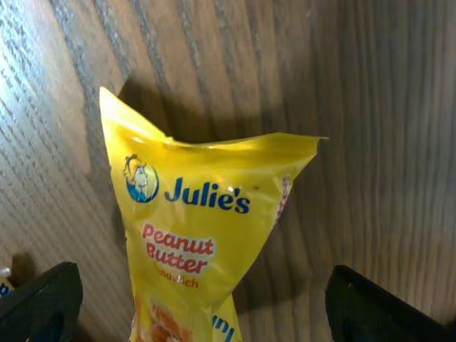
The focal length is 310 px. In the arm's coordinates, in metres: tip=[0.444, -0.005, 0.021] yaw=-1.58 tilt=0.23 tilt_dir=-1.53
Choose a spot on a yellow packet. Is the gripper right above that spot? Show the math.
Yellow packet: pixel (202, 193)
Where the gripper would land: (198, 280)
Offset right in the image ≈ 0.002 m
Offset up in the image ≈ 0.030 m
Image right, in the arm's axes = (cos(yaw), sin(yaw)) = (cos(-1.58), sin(-1.58)) = (-0.009, -1.000)
Image up, in the arm's axes = (-sin(yaw), cos(yaw)) = (1.000, -0.009)
Move = offset right × image right + offset up × image up = 0.002 × (-0.009, -1.000) + 0.030 × (1.000, -0.009) = (0.030, -0.002) m
Target = tip + move = (0.444, -0.005) + (0.030, -0.002) = (0.474, -0.007) m
Distance to move = √(0.030² + (-0.002)²) = 0.030 m
Lined up (within 0.02 m)? 0.030 ≥ 0.02, so no
